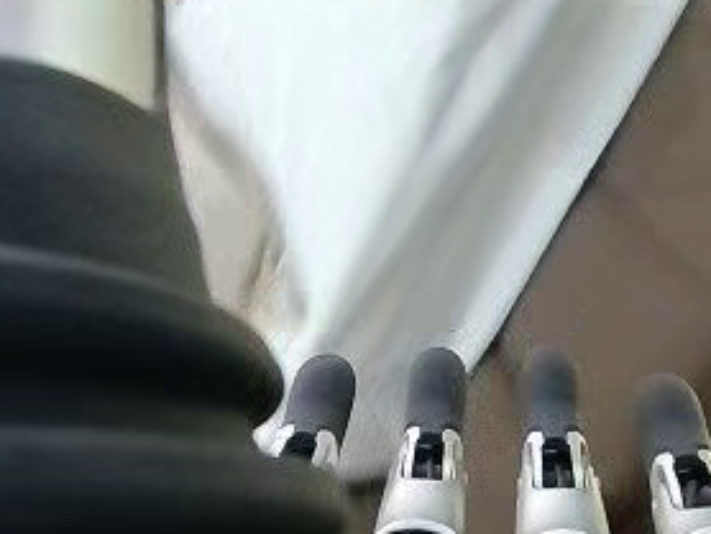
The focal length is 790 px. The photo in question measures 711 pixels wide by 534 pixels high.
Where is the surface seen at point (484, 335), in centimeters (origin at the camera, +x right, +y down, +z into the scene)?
(12.0, 6.3, 74.6)

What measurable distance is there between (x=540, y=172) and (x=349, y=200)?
0.157 metres

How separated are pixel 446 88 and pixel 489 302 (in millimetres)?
228

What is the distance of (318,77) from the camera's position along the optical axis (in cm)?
67.4

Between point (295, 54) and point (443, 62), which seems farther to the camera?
point (295, 54)

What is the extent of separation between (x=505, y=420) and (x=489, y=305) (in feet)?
0.342

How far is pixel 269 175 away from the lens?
742mm

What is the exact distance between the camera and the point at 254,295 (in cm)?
76.9

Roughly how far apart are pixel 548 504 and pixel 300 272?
548 millimetres

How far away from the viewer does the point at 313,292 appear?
69.8 cm

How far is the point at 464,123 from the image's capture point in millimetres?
593

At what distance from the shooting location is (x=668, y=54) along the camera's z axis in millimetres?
569

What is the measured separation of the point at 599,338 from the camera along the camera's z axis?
62.7cm

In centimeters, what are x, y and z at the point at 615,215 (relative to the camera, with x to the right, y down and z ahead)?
(20.2, -4.1, 61.2)

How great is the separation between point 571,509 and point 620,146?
48.5 cm

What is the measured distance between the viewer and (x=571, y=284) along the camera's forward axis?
64.9 centimetres

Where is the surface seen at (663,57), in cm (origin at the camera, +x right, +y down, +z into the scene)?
(22.5, -15.5, 57.2)

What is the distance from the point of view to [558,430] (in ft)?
0.611

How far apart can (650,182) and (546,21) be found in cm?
14.3
